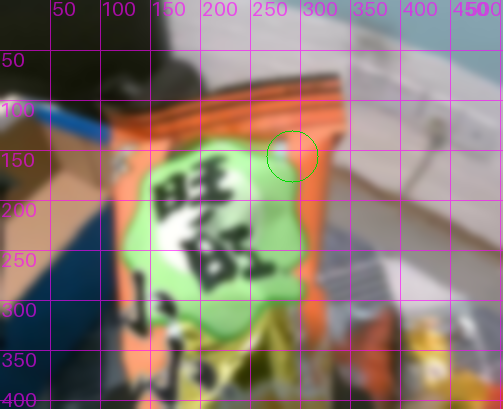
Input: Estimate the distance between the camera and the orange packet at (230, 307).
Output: 8.1 cm
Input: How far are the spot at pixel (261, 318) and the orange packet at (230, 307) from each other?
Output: 0.8 cm
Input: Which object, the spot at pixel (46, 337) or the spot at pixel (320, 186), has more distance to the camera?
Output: The spot at pixel (46, 337)
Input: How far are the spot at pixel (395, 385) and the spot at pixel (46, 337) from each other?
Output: 29.7 cm
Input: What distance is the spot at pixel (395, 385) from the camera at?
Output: 26.4 cm
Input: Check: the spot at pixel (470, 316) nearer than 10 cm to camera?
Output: No
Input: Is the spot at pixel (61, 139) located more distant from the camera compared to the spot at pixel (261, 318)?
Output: Yes
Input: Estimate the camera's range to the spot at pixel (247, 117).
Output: 11.5 cm
